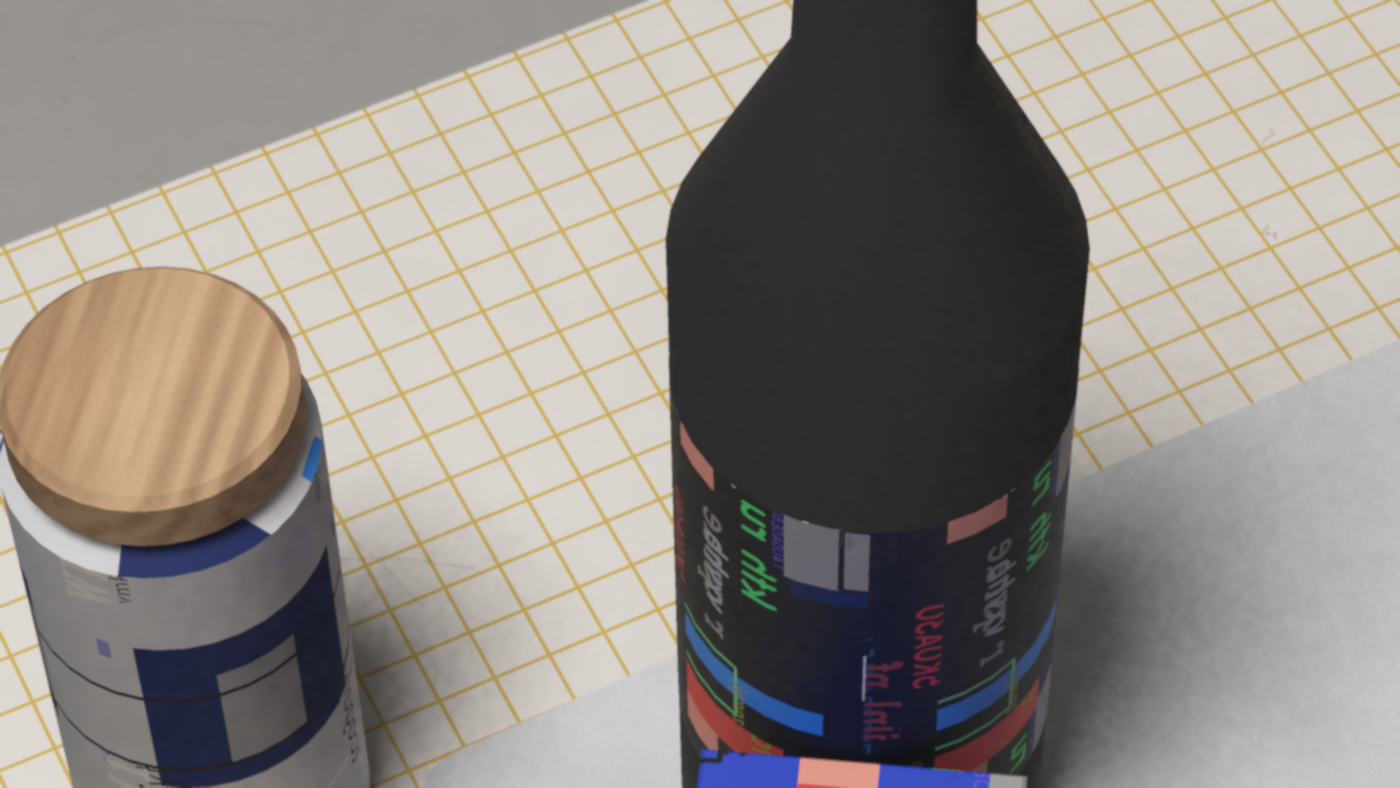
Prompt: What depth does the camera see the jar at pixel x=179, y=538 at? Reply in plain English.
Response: The jar at pixel x=179, y=538 lies at roughly 825mm from the camera.

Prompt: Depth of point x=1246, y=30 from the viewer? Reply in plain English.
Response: Point x=1246, y=30 lies at roughly 1079mm from the camera.

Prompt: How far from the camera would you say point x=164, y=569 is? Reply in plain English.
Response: Point x=164, y=569 has a depth from the camera of 830mm.

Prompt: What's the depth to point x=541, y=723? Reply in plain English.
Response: Along the camera's viewing axis, point x=541, y=723 is 965mm out.

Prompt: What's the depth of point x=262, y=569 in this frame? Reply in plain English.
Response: Looking through the camera, point x=262, y=569 is about 841mm away.

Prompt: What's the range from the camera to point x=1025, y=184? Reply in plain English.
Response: The distance from the camera to point x=1025, y=184 comes out to 778mm.

